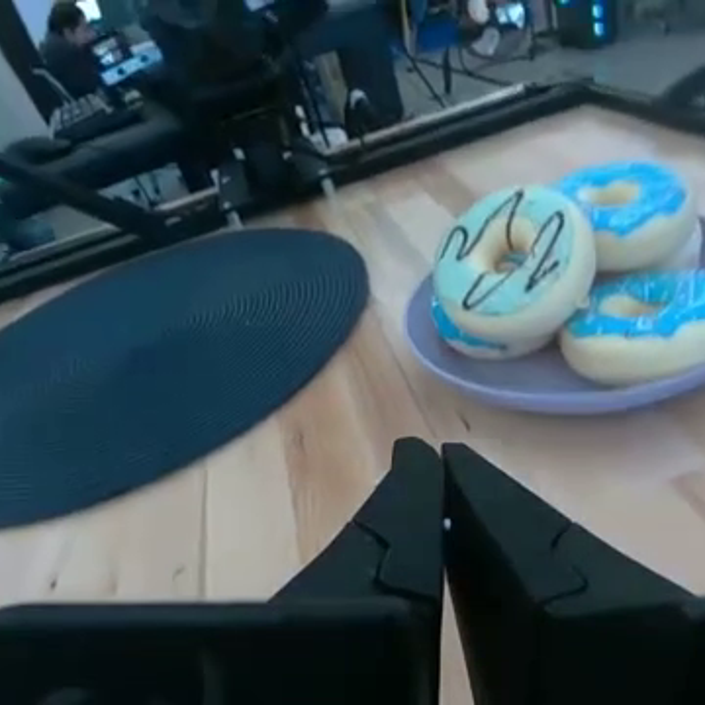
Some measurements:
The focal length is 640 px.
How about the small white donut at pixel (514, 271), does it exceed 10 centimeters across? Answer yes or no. No.
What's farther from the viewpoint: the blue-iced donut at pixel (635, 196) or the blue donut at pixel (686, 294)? The blue-iced donut.
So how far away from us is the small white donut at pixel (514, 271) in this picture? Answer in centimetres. Approximately 30.6 centimeters.
